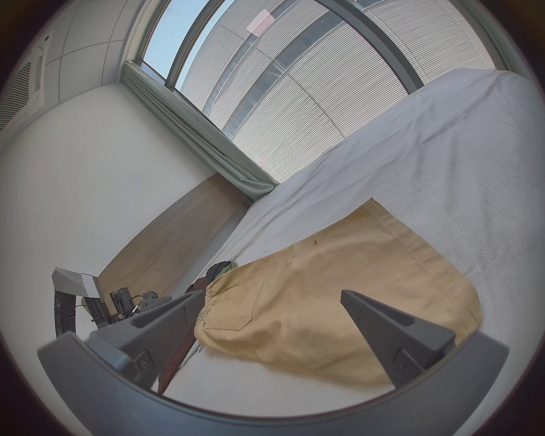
The depth of the surface at (301, 328) is 154 millimeters.
The camera's distance to the surface at (161, 148) comes out to 1094 millimeters.
The camera's distance to the surface at (241, 127) comes out to 1135 millimeters.
Comparing how far the surface at (223, 200) and the surface at (330, 228) are from the camera, the farther is the surface at (223, 200).
Measured from the camera, the surface at (385, 204) is 217 millimeters away.
Along the camera's viewing axis, the surface at (257, 319) is 213 millimeters out.
As the crow flies, the surface at (330, 228) to the surface at (161, 148) is 1554 millimeters.
